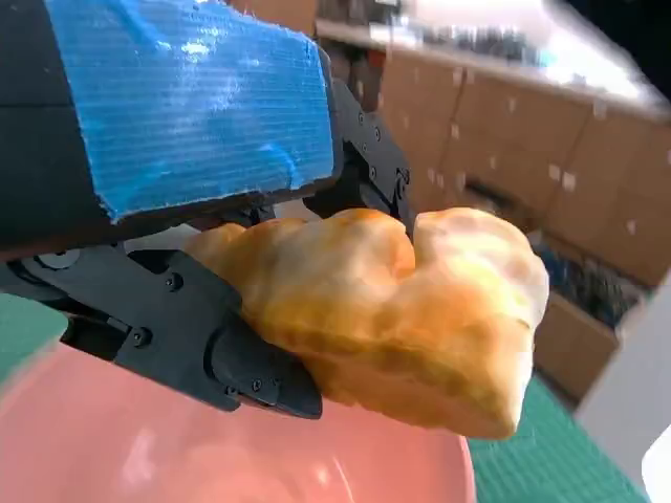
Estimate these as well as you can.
Of the spot at column 454, row 123 and the spot at column 590, row 210, which sits deeper in the scene?
(A) the spot at column 590, row 210 (B) the spot at column 454, row 123
Answer:
B
Which of these is closer to the viewer: the spot at column 590, row 157 or the spot at column 282, row 464?
(A) the spot at column 282, row 464 (B) the spot at column 590, row 157
Answer:
A
What's the camera depth reading for the spot at column 437, row 55?
(A) 0.76 m (B) 1.26 m (C) 0.46 m (D) 2.09 m
Answer:
D
Give an estimate of the distance between the spot at column 454, row 123 and the spot at column 631, row 194.
(A) 0.43 m (B) 0.30 m (C) 0.61 m (D) 0.87 m
Answer:
D
quick q: the spot at column 387, row 82 under 2 m from the cam?
(A) No (B) Yes
Answer:
A
How far away does the spot at column 631, row 194 sit from the point where this was shot?
(A) 9.61 m (B) 5.06 m (C) 2.66 m (D) 1.40 m
Answer:
D
